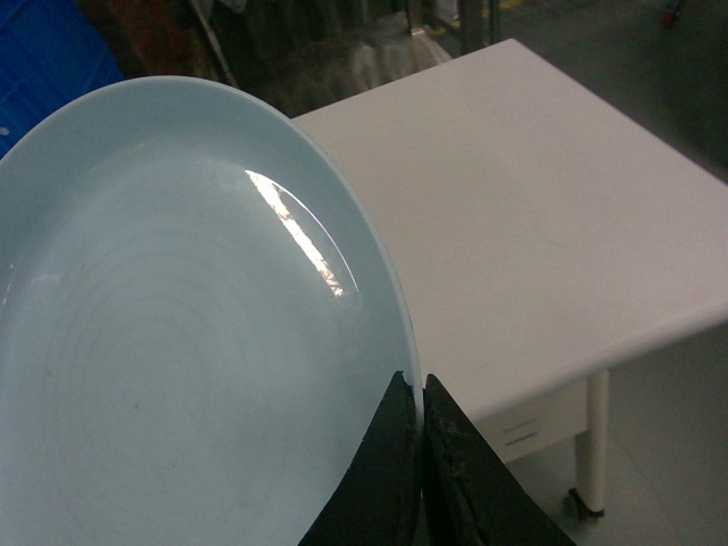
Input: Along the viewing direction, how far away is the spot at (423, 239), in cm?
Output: Measured from the camera, the spot at (423, 239) is 44.9 centimetres away.
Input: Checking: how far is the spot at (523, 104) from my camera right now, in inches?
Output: The spot at (523, 104) sits 22.2 inches from the camera.
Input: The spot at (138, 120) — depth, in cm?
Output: The spot at (138, 120) has a depth from the camera of 13.2 centimetres.
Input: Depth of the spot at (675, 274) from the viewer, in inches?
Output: The spot at (675, 274) has a depth from the camera of 14.2 inches.
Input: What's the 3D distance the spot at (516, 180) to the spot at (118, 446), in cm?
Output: A straight line from the spot at (516, 180) to the spot at (118, 446) would be 43.8 centimetres long.
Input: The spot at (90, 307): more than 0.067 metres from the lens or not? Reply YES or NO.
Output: YES
